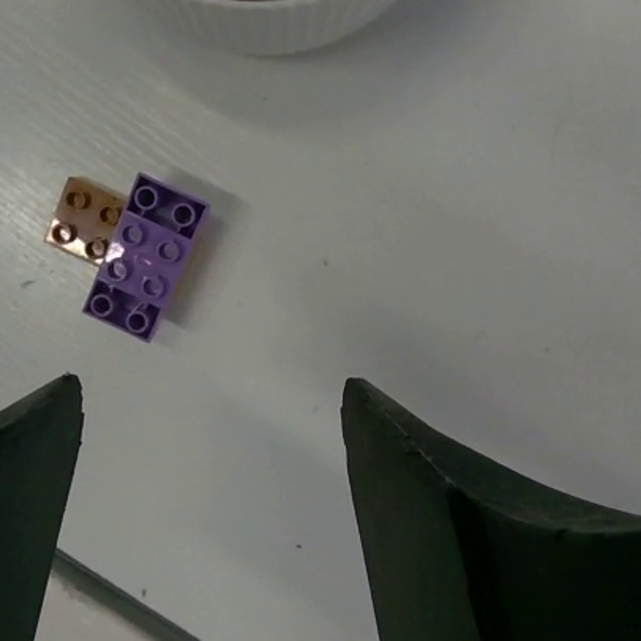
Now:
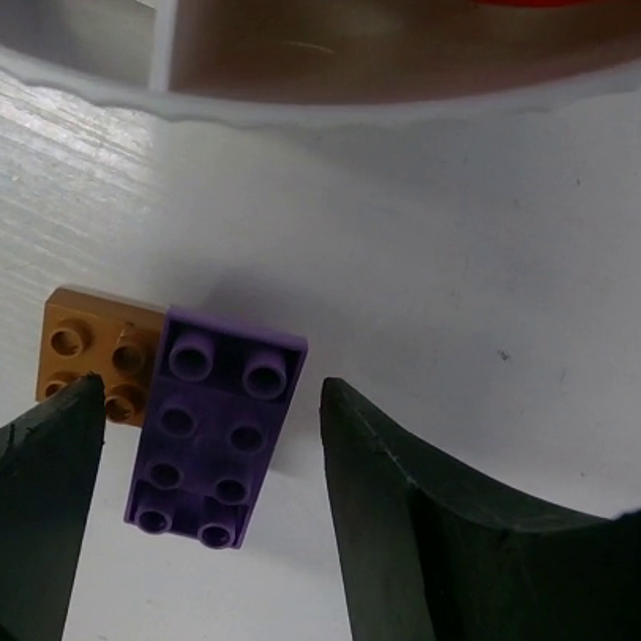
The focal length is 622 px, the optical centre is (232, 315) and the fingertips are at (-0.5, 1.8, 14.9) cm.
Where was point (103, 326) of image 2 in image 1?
[97, 197]
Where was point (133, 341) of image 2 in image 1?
[113, 205]
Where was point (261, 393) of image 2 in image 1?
[181, 223]
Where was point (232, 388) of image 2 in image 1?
[166, 217]
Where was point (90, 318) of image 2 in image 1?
[92, 189]
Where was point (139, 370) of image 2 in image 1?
[115, 218]
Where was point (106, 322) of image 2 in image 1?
[100, 196]
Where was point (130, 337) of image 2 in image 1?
[112, 204]
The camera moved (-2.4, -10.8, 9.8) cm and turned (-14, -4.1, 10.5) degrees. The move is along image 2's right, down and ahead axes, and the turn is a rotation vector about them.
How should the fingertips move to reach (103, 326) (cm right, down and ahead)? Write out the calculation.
In image 1: (97, 197)
Lens distortion: small
With the camera's turn undone = (97, 197) rotated by (14, 4.1, -10.5) degrees = (100, 58)
Shift in y = 58 - 326 = -268 px
Pixels from centre = 58 - 315 = -257 px
Depth = (focal length · move down - pixels from centre · move ahead) / shift = (622 · (-10.8) - (-257) · 9.8) / (-268) = (-6717.6 - (-2518.6)) / (-268) = -4199 / (-268) = 15.7 cm
Right of the camera = (x - centre x) · depth / focal length = (103 - 232) · 15.7 / 622 = -3.3 cm
Down from the camera = (y - centre y) · depth / focal length = (326 - 315) · 15.7 / 622 = 0.3 cm
Offset = (right, down, depth) - fingertips = (-3.3, 0.3, 15.7) - (-0.5, 1.8, 14.9) = (-2.8, -1.5, 0.8) cm
Is that point where the fingertips would close? no
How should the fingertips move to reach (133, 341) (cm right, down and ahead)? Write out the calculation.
In image 1: (113, 205)
Lens distortion: small
With the camera's turn undone = (113, 205) rotated by (14, 4.1, -10.5) degrees = (118, 63)
Shift in y = 63 - 341 = -278 px
Pixels from centre = 63 - 315 = -252 px
Depth = (focal length · move down - pixels from centre · move ahead) / shift = (622 · (-10.8) - (-252) · 9.8) / (-278) = (-6717.6 - (-2469.6)) / (-278) = -4248 / (-278) = 15.3 cm
Right of the camera = (x - centre x) · depth / focal length = (133 - 232) · 15.3 / 622 = -2.4 cm
Down from the camera = (y - centre y) · depth / focal length = (341 - 315) · 15.3 / 622 = 0.6 cm
Offset = (right, down, depth) - fingertips = (-2.4, 0.6, 15.3) - (-0.5, 1.8, 14.9) = (-1.9, -1.2, 0.4) cm
Is that point where the fingertips would close? maybe
